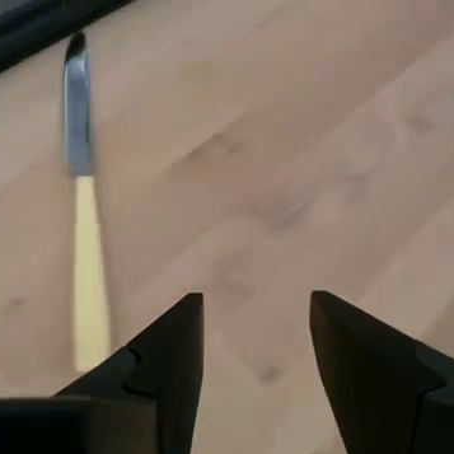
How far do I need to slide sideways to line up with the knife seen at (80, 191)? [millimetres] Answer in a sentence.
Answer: The lateral move that lines the hand up with the knife seen at (80, 191) is 92 millimetres to the left.
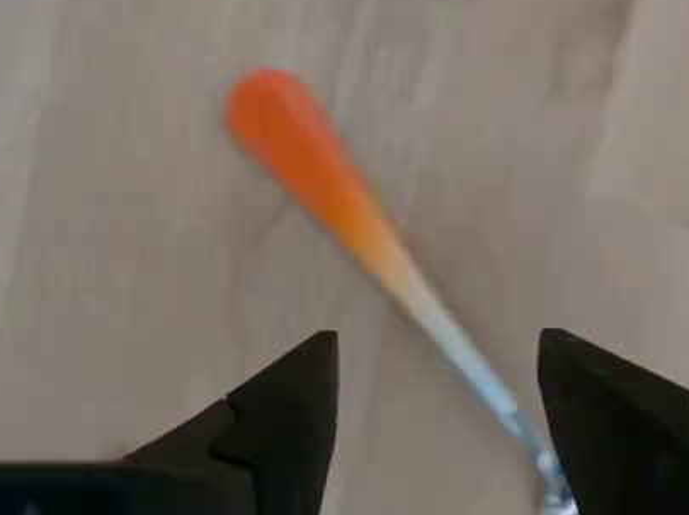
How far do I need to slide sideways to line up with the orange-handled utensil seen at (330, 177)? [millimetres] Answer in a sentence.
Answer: The lateral move that lines the hand up with the orange-handled utensil seen at (330, 177) is 24 millimetres to the left.
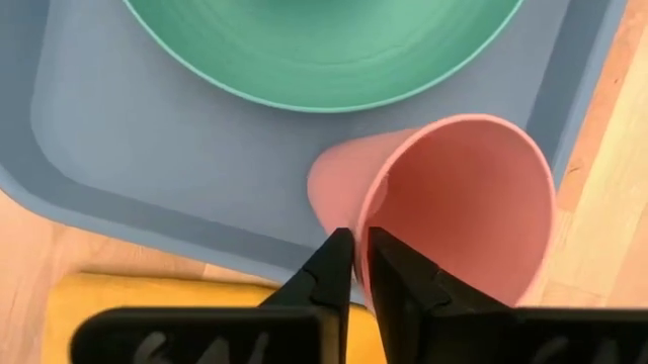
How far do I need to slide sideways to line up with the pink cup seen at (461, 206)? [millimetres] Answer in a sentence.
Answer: The lateral move that lines the hand up with the pink cup seen at (461, 206) is 53 millimetres to the right.
